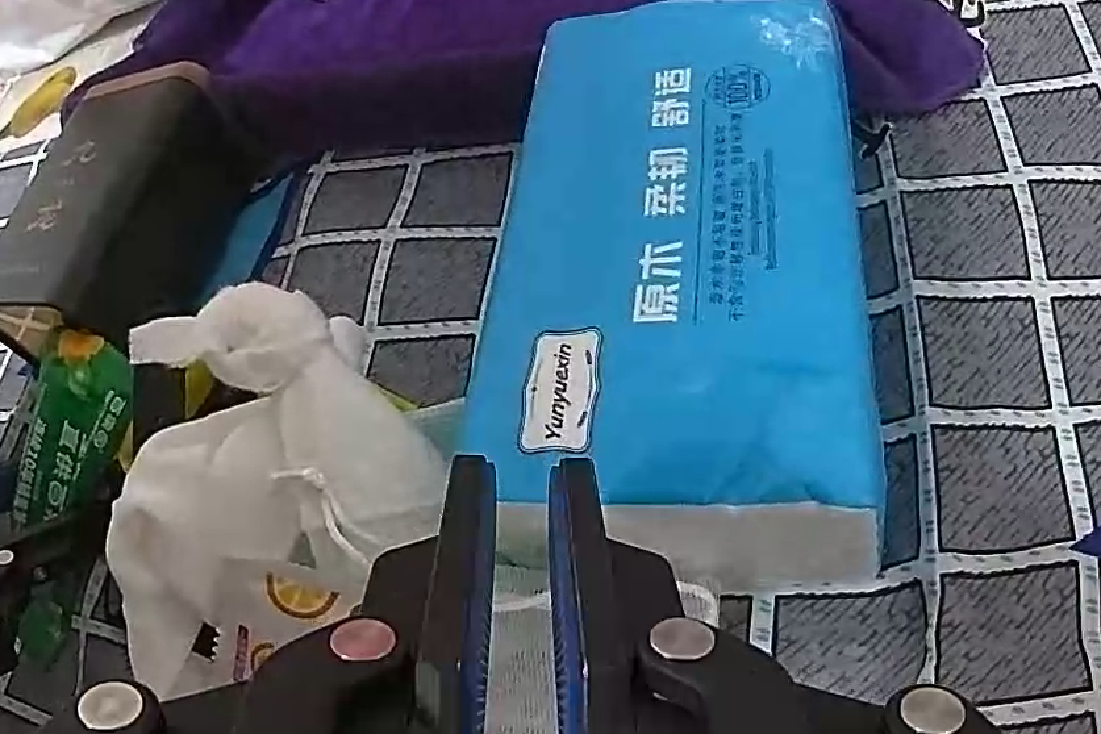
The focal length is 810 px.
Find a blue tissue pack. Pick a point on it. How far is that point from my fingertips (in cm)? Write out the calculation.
Where the fingertips would meet: pixel (527, 498), depth ≈ 12.9 cm
Blue tissue pack: pixel (675, 325), depth ≈ 16.4 cm
Forward = object depth - fingertip depth = 16.4 - 12.9 = 3.5 cm
Right of the fingertips ≈ 3.1 cm
Down from the fingertips ≈ -2.6 cm
Total distance = sqrt(forward^2 + right^2 + down^2) = sqrt(3.5^2 + 3.1^2 + (-2.6)^2) = 5.3 cm
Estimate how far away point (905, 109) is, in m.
0.243
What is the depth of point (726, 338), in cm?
15.8
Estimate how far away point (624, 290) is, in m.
0.173
